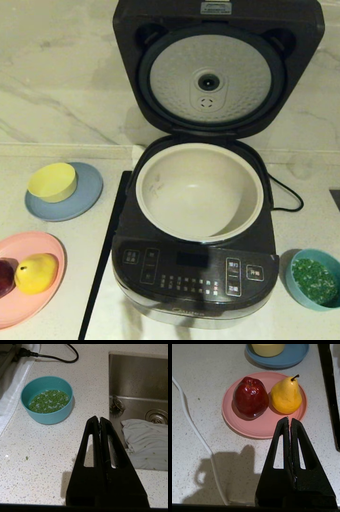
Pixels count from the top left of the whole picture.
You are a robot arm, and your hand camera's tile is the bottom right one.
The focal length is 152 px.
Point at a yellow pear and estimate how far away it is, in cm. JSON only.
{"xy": [286, 395], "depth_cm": 30.6}
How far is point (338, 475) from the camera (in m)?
0.292
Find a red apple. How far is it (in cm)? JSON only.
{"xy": [250, 397], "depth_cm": 29.3}
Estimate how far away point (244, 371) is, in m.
0.446
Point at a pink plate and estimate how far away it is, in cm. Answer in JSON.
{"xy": [261, 426], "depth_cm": 34.6}
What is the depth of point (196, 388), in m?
0.415
